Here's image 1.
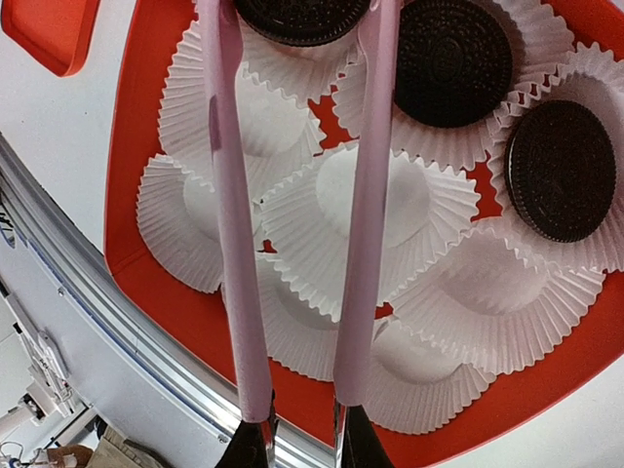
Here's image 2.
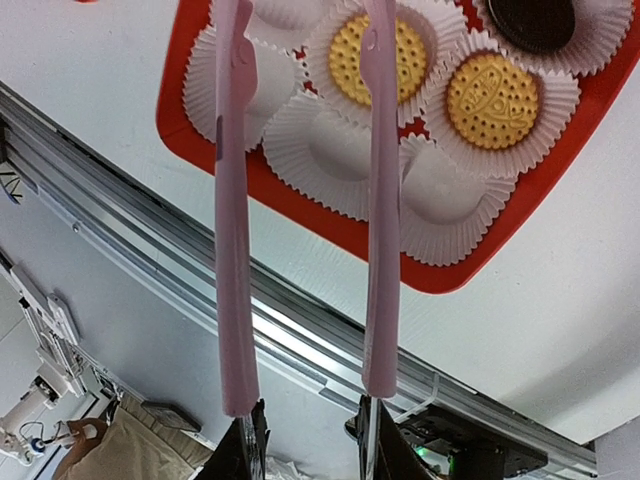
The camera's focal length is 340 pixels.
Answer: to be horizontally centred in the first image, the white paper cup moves left.
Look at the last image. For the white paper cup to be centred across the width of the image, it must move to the left.
